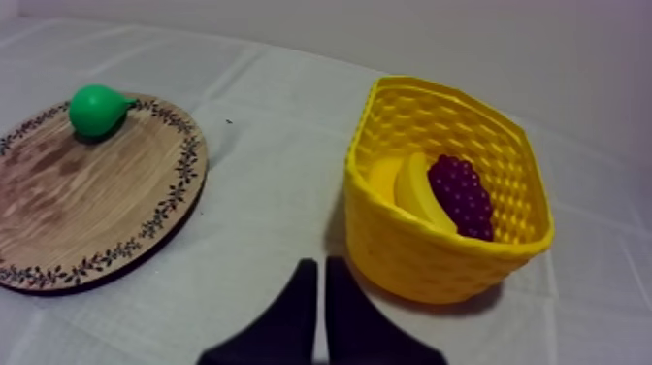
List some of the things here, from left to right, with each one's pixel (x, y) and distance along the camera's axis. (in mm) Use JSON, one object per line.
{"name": "round wooden board", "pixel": [73, 213], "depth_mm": 303}
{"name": "green balloon", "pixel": [94, 110], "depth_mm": 348}
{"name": "yellow basket", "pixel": [407, 256], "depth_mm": 264}
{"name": "yellow banana", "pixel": [413, 193], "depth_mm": 370}
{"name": "purple grape bunch", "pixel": [454, 182], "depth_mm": 380}

